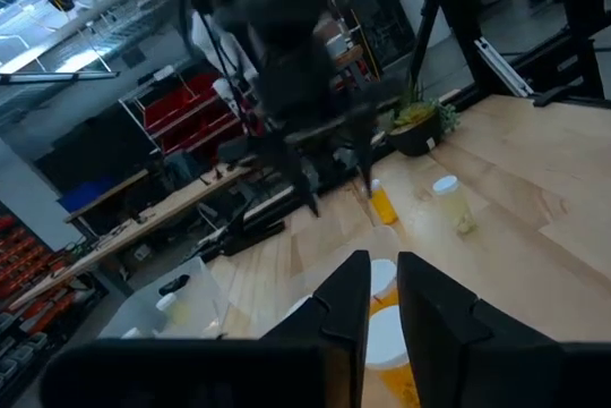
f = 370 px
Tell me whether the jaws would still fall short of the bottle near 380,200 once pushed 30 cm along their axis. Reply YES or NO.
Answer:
YES
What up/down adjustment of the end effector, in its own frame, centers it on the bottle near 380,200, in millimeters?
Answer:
down 102
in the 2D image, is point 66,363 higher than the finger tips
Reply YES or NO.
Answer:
NO
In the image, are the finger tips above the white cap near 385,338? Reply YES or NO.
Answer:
YES
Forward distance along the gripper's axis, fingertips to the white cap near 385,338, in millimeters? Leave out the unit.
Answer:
90
